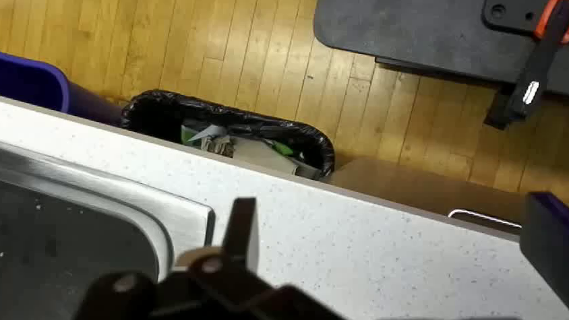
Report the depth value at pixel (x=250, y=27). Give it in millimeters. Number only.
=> 1222
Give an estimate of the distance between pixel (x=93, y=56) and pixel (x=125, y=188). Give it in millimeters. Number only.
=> 987
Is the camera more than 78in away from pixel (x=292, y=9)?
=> nope
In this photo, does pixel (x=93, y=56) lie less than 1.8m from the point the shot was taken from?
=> yep
